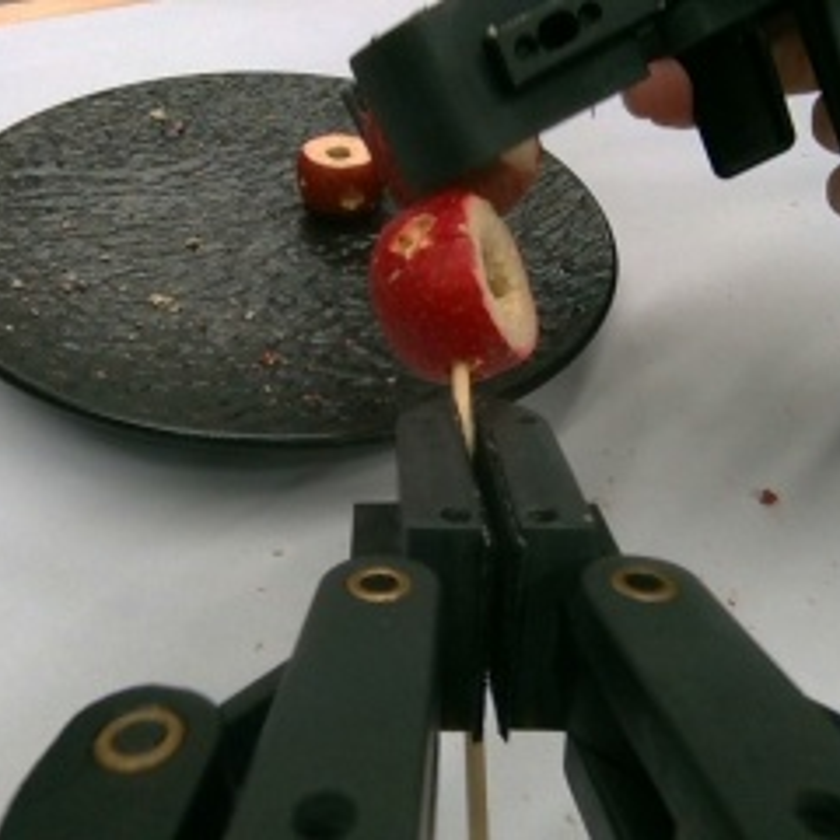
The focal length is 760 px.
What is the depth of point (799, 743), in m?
0.052
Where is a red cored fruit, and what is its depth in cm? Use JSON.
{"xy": [453, 292], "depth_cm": 10.3}
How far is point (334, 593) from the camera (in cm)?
7.0
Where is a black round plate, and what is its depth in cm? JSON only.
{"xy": [103, 264], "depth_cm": 22.6}
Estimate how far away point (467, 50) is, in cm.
11.6
